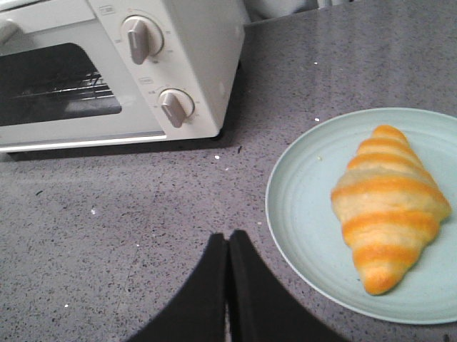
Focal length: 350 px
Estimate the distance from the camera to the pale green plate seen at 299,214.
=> 31.7 centimeters
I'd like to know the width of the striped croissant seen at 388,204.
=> 8.1 centimeters
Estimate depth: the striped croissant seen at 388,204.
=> 25.4 centimeters
